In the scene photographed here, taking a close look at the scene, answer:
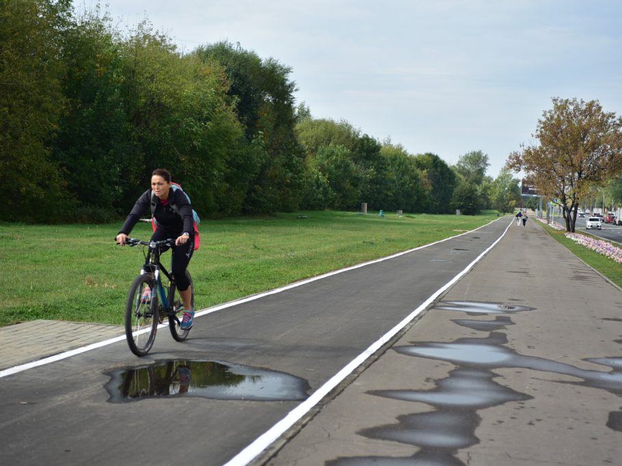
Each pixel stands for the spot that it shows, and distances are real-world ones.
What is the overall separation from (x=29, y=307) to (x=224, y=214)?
147 feet

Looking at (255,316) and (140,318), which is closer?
(140,318)

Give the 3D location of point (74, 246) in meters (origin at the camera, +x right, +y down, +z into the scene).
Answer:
(-7.36, 0.43, 21.60)

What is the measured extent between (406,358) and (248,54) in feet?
192

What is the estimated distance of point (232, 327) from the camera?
906 cm

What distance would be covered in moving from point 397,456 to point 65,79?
38.3m

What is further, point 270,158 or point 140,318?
point 270,158

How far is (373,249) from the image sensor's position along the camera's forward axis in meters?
27.4

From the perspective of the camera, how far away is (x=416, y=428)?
5.05 meters

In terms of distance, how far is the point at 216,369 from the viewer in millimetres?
6693

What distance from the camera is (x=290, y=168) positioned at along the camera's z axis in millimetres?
63552

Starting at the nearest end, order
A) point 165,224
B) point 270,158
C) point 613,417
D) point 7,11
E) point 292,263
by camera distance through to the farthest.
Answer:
point 613,417 → point 165,224 → point 292,263 → point 7,11 → point 270,158

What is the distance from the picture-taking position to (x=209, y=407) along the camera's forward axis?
17.7 ft

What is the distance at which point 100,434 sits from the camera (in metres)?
4.72

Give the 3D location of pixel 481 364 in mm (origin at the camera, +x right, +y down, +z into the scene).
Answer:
(1807, 1401, 7323)

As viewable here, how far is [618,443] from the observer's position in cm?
484

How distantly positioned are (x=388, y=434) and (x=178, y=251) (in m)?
3.68

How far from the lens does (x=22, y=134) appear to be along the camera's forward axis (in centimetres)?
3152

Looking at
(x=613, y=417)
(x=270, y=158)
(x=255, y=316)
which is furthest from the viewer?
(x=270, y=158)

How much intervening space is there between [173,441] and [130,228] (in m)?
3.37

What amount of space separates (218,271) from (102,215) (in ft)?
74.6

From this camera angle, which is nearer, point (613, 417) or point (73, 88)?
point (613, 417)

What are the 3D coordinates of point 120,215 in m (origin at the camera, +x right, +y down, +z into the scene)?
(-11.78, -1.06, 42.83)
